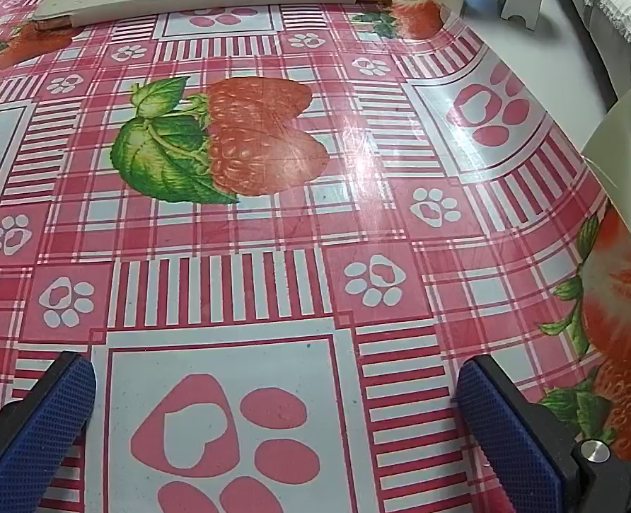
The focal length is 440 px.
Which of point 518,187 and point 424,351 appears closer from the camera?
point 424,351

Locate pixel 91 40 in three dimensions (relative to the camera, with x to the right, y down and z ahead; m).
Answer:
(-0.129, -0.126, 0.208)

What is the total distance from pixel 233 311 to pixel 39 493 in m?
0.074

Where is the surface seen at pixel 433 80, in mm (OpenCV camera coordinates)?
(61, -87, 201)

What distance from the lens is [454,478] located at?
0.330 feet

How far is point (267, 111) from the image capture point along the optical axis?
0.176 metres

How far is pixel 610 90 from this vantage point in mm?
1354

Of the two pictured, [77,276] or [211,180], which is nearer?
[77,276]

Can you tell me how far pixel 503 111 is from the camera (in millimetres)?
170

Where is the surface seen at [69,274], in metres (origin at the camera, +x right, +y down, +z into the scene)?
(-0.079, 0.007, 0.125)

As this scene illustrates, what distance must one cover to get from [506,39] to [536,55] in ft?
0.447

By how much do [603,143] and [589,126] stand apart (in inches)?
27.19

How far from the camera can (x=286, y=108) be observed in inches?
7.04

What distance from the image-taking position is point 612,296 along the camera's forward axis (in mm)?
114

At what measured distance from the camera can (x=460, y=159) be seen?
0.551 feet

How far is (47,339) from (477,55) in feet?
0.727

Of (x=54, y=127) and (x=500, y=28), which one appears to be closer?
(x=54, y=127)

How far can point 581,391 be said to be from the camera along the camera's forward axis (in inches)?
4.34

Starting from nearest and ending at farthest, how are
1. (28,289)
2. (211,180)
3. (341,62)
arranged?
1. (28,289)
2. (211,180)
3. (341,62)

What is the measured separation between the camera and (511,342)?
12.4 centimetres

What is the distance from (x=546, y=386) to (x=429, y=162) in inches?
3.73

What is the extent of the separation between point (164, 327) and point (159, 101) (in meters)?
0.108

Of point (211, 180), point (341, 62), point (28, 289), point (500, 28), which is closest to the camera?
point (28, 289)
